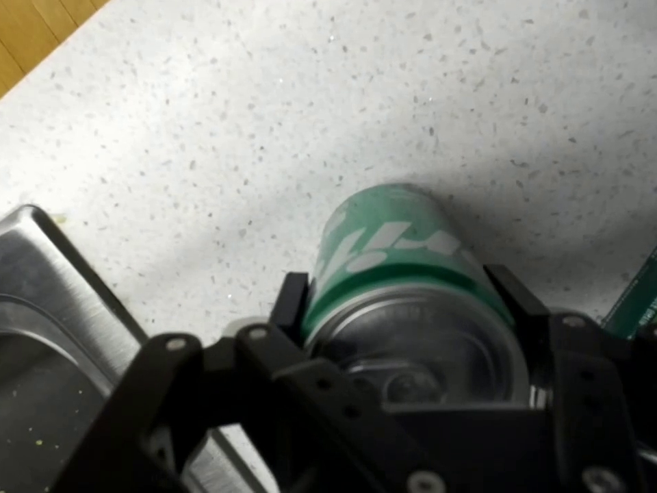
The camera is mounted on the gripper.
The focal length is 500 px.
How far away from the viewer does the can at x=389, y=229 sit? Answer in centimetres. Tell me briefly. Looking through the camera, the can at x=389, y=229 is about 15.4 cm away.
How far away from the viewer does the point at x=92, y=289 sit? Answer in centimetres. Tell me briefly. Looking through the camera, the point at x=92, y=289 is about 23.5 cm away.
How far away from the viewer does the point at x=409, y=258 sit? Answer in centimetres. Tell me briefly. Looking through the camera, the point at x=409, y=258 is about 13.3 cm away.
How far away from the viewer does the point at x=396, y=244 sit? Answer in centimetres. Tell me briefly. Looking through the camera, the point at x=396, y=244 is about 14.2 cm away.
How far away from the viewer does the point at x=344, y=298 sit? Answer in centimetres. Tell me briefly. Looking through the camera, the point at x=344, y=298 is about 12.9 cm away.
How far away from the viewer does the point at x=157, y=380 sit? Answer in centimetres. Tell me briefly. Looking through the camera, the point at x=157, y=380 is about 10.2 cm away.
